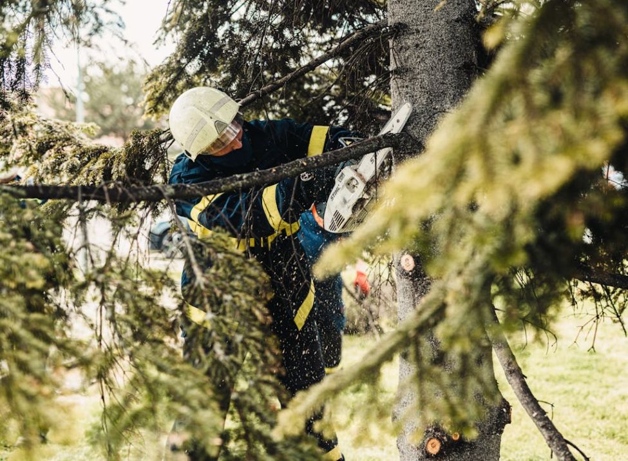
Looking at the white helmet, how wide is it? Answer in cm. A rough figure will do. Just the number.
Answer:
26
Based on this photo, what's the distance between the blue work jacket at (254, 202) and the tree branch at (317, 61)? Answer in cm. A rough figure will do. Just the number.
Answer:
56
